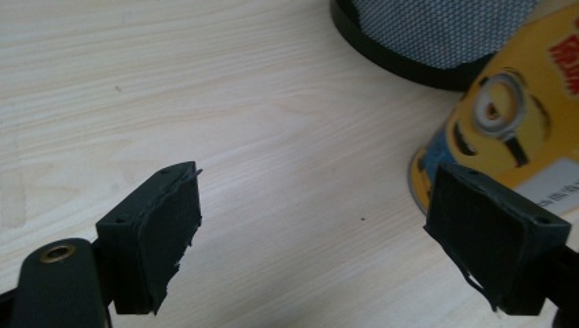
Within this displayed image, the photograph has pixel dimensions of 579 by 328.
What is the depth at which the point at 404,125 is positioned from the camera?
0.659 ft

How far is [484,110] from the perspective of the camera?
0.12 m

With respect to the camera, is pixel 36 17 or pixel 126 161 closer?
pixel 126 161

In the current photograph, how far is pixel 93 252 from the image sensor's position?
6.4 centimetres

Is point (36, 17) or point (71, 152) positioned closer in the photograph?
point (71, 152)

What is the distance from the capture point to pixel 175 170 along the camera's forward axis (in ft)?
0.30

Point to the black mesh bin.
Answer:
(437, 34)

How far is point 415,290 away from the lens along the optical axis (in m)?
0.14

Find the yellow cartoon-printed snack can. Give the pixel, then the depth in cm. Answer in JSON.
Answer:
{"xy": [501, 129], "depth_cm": 11.5}

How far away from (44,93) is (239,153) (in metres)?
0.13

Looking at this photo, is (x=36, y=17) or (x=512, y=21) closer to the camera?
(x=512, y=21)

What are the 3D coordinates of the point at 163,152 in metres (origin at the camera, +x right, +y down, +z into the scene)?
(-0.073, -0.007, 0.170)

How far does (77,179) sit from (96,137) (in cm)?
2.8

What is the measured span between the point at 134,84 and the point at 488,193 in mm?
206

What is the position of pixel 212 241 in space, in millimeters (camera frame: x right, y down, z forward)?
(-38, 38, 145)

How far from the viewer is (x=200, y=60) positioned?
0.22 meters

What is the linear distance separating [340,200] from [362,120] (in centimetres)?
6.3

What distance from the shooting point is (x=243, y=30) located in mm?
241

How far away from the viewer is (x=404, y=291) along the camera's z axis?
0.14 meters
